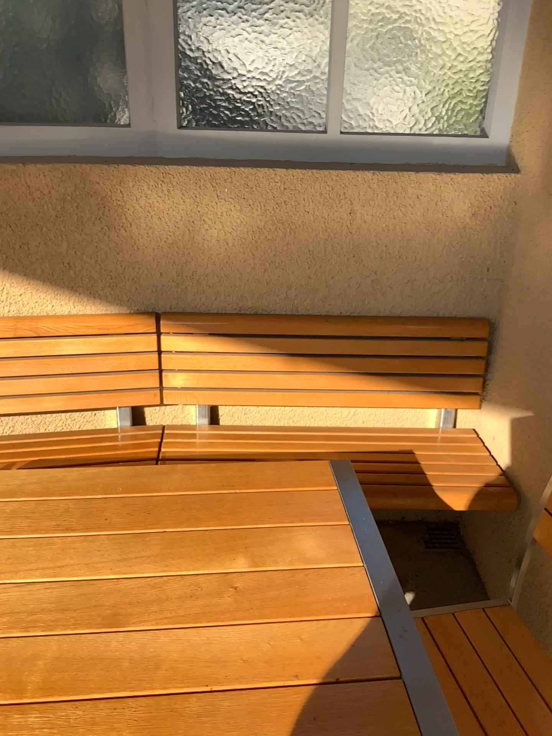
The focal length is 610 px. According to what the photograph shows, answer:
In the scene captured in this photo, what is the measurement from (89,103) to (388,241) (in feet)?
3.35

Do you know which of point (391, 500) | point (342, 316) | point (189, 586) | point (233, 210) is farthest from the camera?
point (342, 316)

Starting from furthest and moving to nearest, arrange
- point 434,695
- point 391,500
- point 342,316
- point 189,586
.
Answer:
point 342,316 > point 391,500 > point 189,586 > point 434,695

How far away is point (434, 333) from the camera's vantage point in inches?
78.7

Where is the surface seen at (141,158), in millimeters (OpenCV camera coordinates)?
(-419, -639, 1892)

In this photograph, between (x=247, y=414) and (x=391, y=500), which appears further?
(x=247, y=414)

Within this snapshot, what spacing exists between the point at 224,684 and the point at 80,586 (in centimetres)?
30

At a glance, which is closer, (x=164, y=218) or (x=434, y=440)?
(x=164, y=218)

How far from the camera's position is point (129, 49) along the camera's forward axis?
1813 millimetres

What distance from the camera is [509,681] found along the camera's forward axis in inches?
47.4

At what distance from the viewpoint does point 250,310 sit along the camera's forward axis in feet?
6.60

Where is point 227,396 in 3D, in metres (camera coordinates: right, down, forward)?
(-0.17, 0.10, 2.05)

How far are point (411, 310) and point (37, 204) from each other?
3.96ft

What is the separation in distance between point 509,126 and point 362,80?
469 mm

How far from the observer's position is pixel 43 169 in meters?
1.78

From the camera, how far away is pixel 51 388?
6.42ft

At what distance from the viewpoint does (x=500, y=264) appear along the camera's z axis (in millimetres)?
1958

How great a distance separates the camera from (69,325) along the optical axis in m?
1.93

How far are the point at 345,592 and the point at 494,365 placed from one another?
48.8 inches

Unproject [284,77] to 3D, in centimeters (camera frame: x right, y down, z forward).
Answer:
(2, -89, 190)

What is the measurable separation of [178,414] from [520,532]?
3.68ft

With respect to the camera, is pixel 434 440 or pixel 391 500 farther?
pixel 434 440

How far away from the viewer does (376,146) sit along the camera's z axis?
6.41ft
